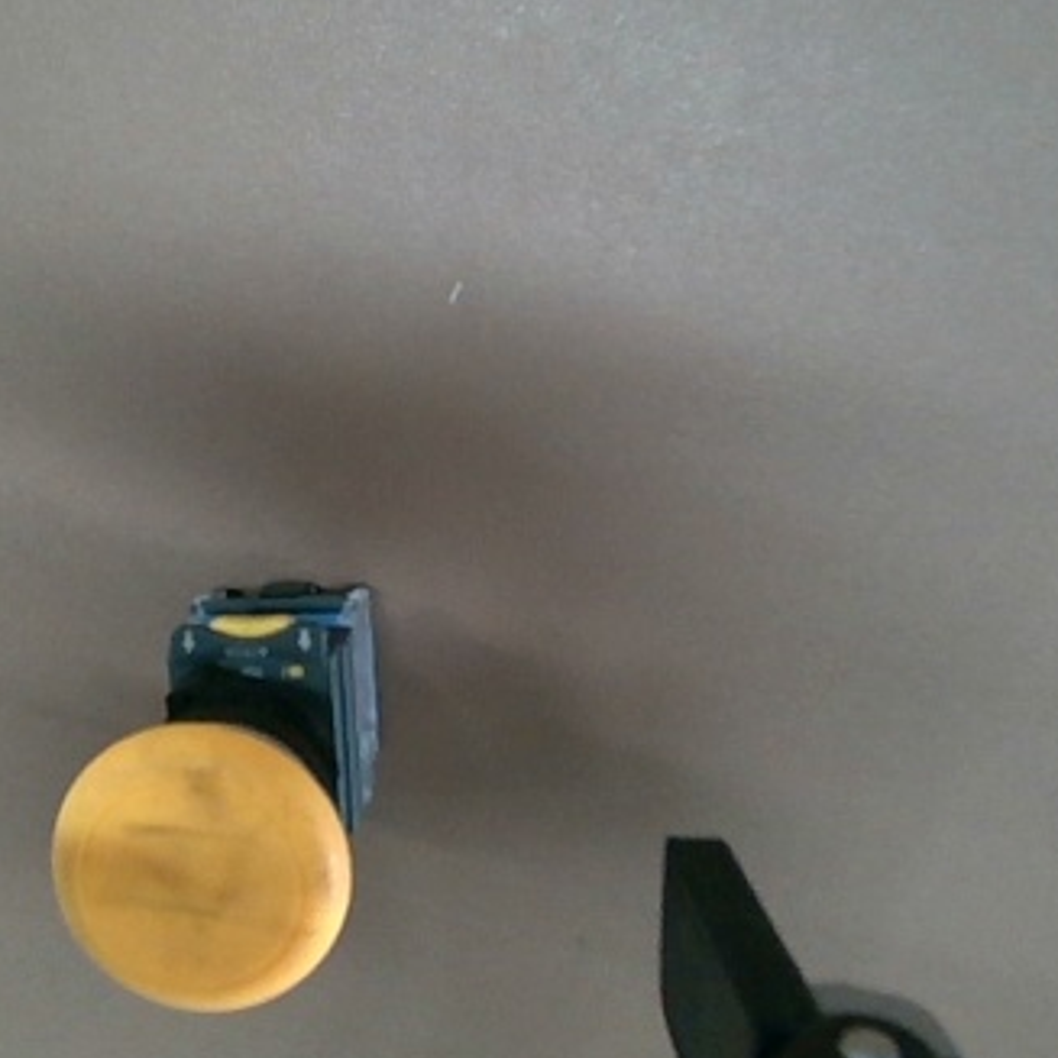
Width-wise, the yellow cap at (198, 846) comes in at 1.5 inches.
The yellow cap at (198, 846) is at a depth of 6.0 inches.
